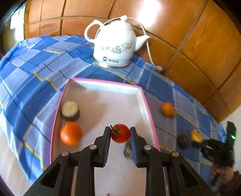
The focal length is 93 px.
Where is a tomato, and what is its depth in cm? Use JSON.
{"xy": [120, 133], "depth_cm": 11.0}
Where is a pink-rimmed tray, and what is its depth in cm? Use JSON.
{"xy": [105, 84], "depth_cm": 22.3}
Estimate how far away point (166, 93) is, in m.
0.33
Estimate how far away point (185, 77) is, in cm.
40.4
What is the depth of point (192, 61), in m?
0.33
